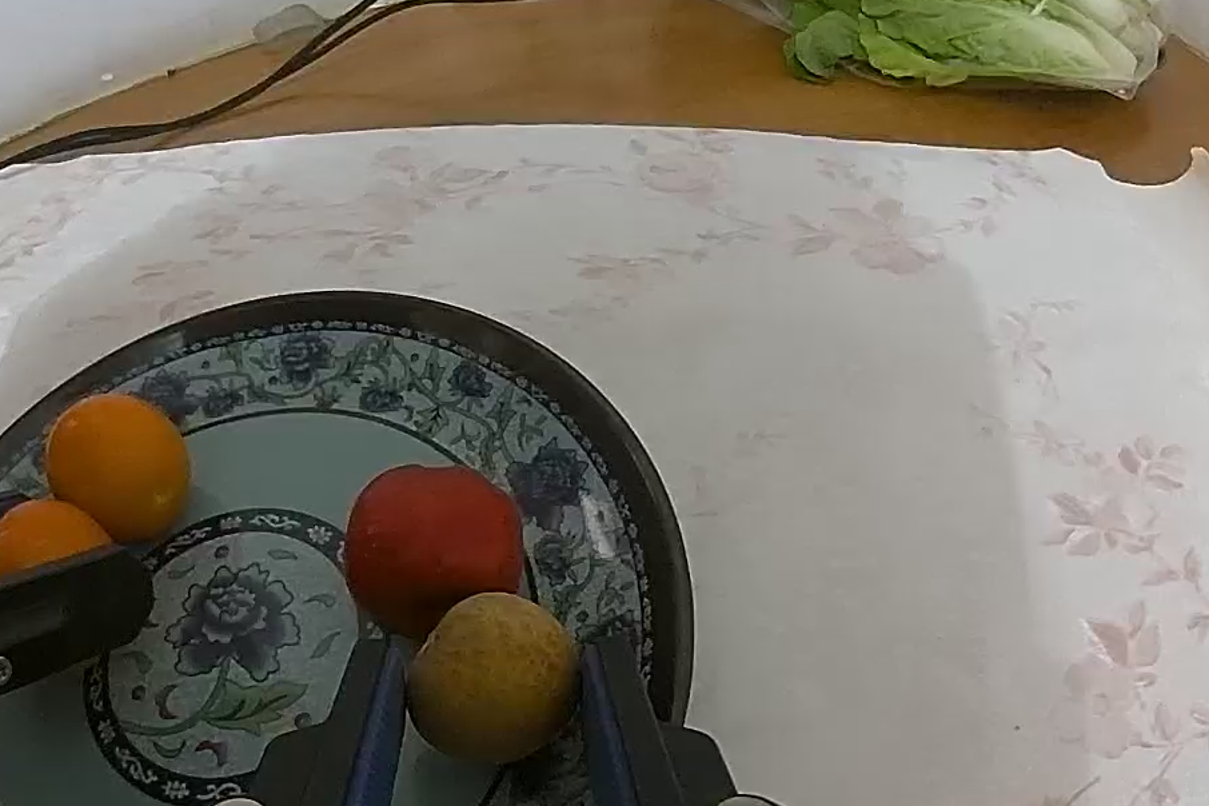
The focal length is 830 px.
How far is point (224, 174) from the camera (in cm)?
30.2
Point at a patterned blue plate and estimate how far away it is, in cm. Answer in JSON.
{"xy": [363, 358], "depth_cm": 19.4}
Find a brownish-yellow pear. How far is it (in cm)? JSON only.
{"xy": [493, 678], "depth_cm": 11.5}
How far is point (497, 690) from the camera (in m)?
0.114
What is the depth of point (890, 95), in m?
0.280
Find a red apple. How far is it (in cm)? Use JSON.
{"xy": [437, 551], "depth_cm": 13.3}
